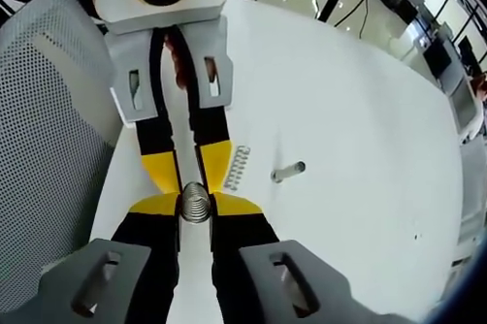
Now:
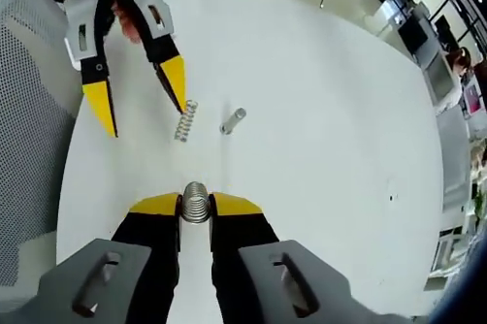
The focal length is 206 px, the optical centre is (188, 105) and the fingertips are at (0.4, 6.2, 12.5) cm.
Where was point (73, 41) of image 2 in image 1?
[122, 92]
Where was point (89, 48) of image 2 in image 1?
[147, 106]
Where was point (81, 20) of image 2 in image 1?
[131, 64]
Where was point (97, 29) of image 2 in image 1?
[153, 79]
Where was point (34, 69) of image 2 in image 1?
[65, 92]
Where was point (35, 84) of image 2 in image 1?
[66, 108]
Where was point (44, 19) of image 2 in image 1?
[78, 39]
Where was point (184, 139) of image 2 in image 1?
[235, 188]
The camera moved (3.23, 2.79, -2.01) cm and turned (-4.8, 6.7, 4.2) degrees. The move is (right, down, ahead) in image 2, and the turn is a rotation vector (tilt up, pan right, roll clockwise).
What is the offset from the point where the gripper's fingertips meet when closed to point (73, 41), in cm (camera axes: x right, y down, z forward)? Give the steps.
Same point in image 1: (122, 92)
Lens distortion: too large to triangulate
Depth by eye ≈ 14.7 cm
Right of the camera ≈ -9.7 cm
Down from the camera ≈ -5.4 cm
Offset = (right, down, depth) − fingertips = (-9.7, -5.4, 14.7) − (0.4, 6.2, 12.5) = (-10.1, -11.6, 2.2) cm
Is that point where the fingertips would close? no
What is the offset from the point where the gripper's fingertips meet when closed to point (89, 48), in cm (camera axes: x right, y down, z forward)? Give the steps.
Same point in image 1: (147, 106)
Lens distortion: too large to triangulate
Depth by eye ≈ 15.2 cm
Right of the camera ≈ -8.2 cm
Down from the camera ≈ -4.7 cm
Offset = (right, down, depth) − fingertips = (-8.2, -4.7, 15.2) − (0.4, 6.2, 12.5) = (-8.6, -10.9, 2.7) cm
Is that point where the fingertips would close? no
